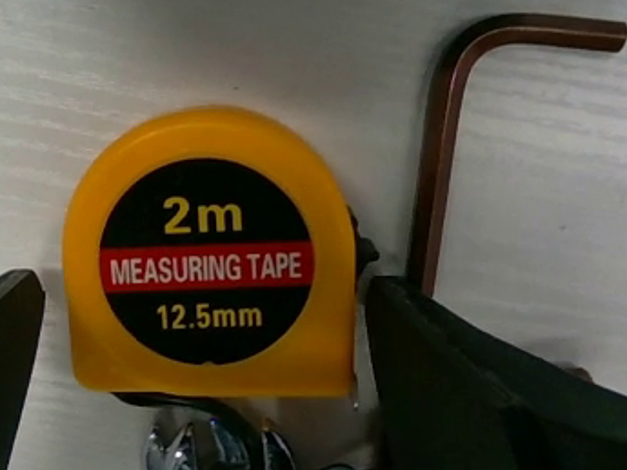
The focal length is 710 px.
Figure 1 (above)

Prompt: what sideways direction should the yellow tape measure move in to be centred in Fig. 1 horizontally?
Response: right

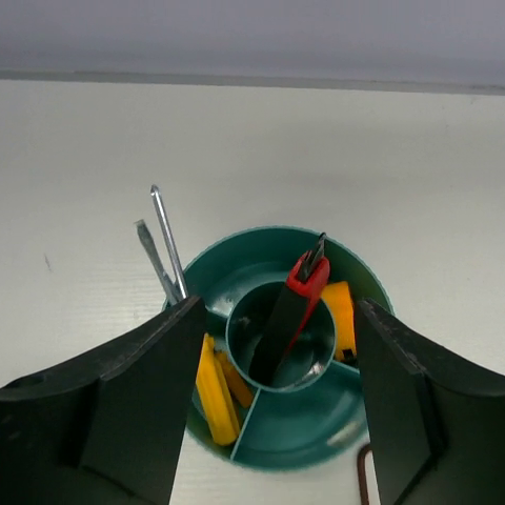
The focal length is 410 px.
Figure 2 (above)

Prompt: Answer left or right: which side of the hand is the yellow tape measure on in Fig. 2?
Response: right

